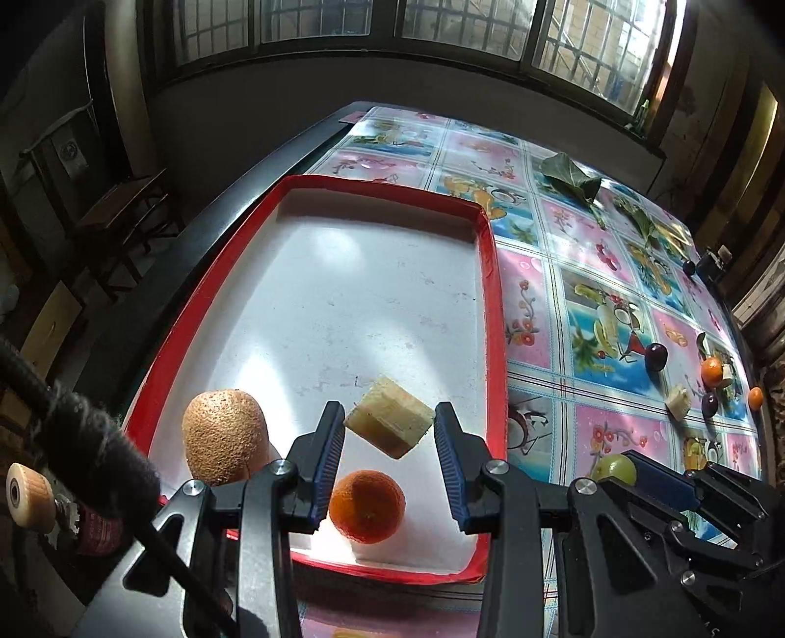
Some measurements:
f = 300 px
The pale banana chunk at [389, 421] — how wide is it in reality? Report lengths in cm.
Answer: Best guess: 2.7 centimeters.
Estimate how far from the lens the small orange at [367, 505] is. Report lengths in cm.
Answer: The depth is 11.6 centimeters.
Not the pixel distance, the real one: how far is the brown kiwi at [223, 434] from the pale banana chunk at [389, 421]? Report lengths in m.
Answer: Best guess: 0.079 meters.
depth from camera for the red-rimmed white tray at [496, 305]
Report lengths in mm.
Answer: It's 200 millimeters away.
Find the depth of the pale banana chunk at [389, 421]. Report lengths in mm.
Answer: About 107 millimeters.
